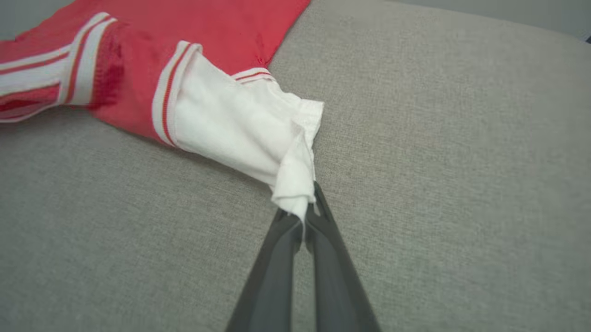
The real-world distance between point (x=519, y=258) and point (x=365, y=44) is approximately 20.5 cm.
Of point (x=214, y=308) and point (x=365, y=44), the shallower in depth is point (x=214, y=308).
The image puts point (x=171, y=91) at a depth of 12.8 cm.
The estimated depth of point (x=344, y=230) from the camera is 13.5 cm.
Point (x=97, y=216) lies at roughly 14.5 cm from the camera.
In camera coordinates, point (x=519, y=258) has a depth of 12.5 cm.
